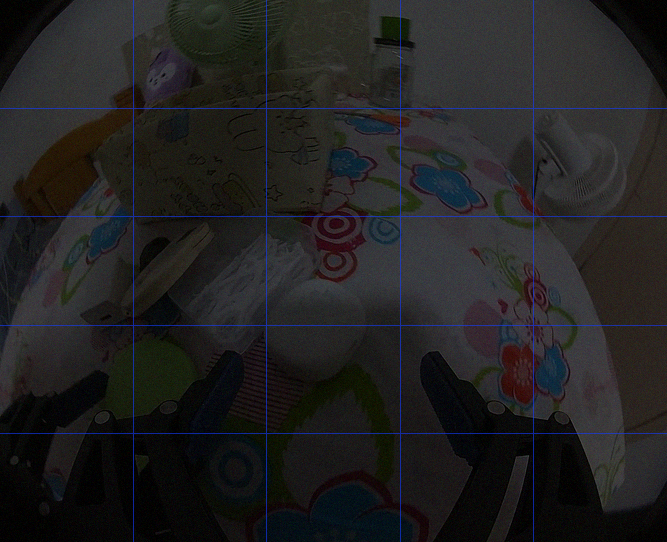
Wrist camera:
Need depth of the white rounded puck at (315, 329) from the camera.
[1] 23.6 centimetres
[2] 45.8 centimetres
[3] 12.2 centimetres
3
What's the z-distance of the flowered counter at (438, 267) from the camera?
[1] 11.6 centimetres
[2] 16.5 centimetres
2
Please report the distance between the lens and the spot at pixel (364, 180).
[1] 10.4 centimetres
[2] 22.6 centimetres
2
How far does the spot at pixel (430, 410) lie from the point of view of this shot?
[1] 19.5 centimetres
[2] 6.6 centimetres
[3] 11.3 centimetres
3
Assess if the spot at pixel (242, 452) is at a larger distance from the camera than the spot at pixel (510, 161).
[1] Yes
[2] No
2
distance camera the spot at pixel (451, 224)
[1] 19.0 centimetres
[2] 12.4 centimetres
1
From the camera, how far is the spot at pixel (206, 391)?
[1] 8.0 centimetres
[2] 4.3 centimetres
1
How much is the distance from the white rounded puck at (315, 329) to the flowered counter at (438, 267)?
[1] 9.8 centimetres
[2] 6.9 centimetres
1
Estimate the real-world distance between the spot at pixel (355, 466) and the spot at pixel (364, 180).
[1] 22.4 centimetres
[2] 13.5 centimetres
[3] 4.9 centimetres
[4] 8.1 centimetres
1
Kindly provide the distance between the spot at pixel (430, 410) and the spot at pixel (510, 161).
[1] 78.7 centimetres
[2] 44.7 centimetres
1
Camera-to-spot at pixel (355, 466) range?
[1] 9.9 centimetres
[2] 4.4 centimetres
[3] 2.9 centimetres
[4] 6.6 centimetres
1
